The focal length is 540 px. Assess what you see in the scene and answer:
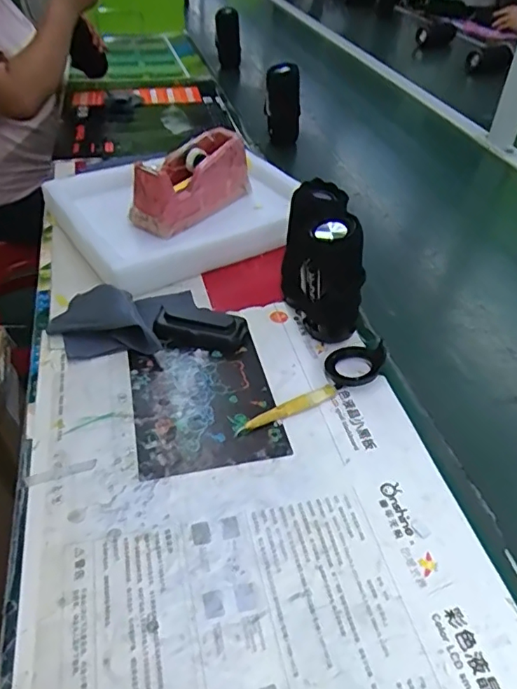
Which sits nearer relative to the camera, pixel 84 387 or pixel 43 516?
pixel 43 516

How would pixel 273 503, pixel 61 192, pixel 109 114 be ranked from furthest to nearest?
pixel 109 114 > pixel 61 192 > pixel 273 503

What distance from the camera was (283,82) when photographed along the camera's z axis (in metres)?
1.05

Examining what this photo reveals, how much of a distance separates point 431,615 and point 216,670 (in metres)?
0.17

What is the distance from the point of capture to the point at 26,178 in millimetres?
1285

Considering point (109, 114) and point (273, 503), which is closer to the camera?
point (273, 503)

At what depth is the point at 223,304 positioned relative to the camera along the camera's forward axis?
0.78m

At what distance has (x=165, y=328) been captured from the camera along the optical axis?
24.80 inches

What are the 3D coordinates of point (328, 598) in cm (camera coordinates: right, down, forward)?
(5.4, 19.6, 41.5)

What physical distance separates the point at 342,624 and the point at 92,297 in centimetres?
46.6

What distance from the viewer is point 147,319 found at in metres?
0.69

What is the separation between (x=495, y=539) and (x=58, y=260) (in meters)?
0.69

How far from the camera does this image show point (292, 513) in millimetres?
468

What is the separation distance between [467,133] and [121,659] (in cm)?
125.1

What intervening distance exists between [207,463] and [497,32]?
8.095ft

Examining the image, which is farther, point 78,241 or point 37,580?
point 78,241

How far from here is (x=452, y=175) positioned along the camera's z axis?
4.291ft

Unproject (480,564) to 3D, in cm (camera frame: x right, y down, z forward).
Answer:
(18.1, 17.9, 43.7)

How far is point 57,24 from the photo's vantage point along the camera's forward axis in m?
1.04

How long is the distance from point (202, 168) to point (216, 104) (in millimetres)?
604

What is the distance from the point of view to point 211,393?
1.892 ft

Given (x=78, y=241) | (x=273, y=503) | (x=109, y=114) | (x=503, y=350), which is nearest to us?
(x=273, y=503)

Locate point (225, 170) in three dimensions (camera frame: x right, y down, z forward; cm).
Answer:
(-5.1, -26.5, 81.5)
